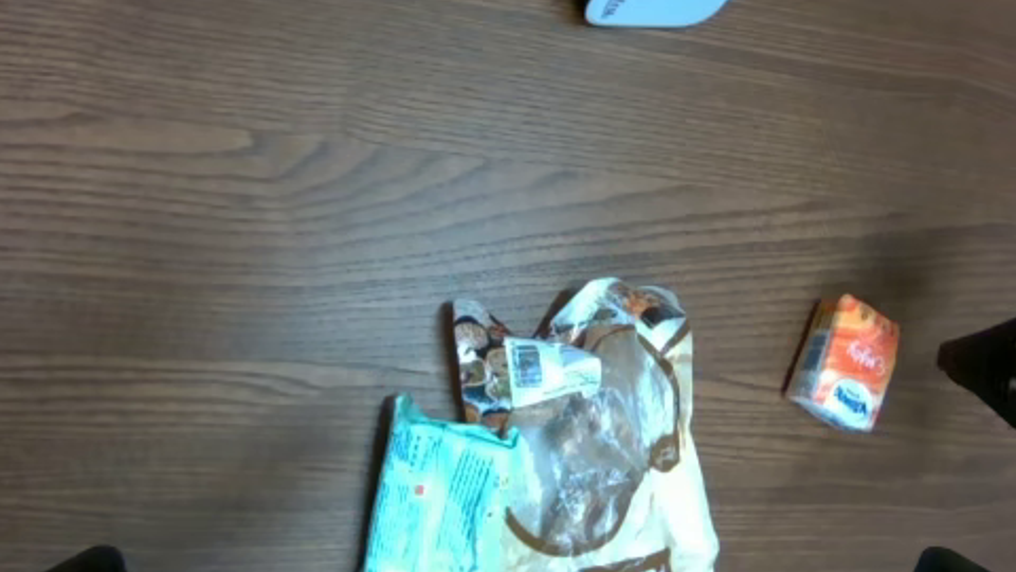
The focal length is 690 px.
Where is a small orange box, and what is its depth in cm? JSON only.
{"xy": [847, 356], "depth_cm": 43.3}
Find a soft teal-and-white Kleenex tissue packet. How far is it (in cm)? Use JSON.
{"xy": [432, 549], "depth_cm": 36.3}
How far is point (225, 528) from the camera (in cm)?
35.7
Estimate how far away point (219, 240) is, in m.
0.36
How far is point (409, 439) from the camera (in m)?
0.35
